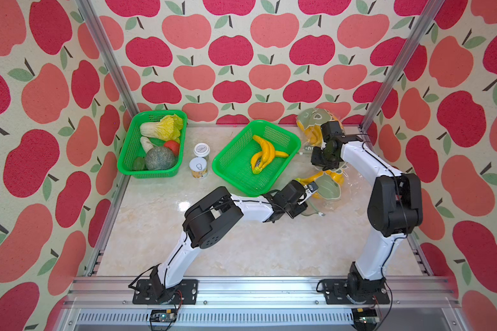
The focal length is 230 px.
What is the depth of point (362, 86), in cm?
109.4
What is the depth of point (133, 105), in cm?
115.3
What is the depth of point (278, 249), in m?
0.845
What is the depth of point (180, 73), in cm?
104.2
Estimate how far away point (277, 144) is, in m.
1.136
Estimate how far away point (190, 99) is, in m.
1.152
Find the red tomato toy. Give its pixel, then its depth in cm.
(171, 144), 106.6 cm
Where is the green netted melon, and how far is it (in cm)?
(159, 158), 96.0 cm
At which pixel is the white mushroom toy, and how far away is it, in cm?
(146, 145), 110.0 cm
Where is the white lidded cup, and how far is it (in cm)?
(202, 150), 104.8 cm
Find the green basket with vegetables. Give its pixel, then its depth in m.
(153, 144), 1.116 m
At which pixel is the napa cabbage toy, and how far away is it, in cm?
(169, 128), 108.6 cm
